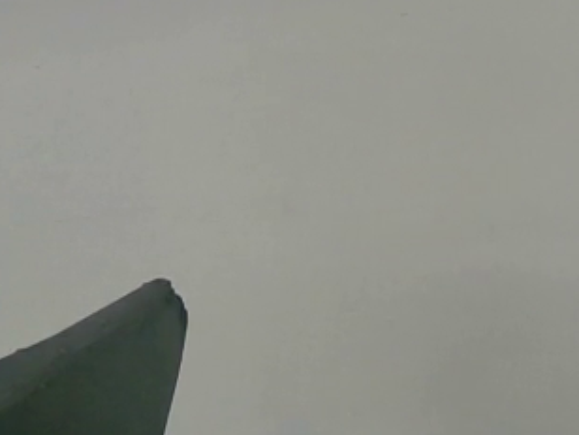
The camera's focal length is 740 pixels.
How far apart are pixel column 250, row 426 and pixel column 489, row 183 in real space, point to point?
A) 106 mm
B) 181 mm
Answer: B
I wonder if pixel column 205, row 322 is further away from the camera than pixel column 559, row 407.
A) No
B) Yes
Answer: B
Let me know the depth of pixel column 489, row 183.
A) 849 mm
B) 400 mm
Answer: B
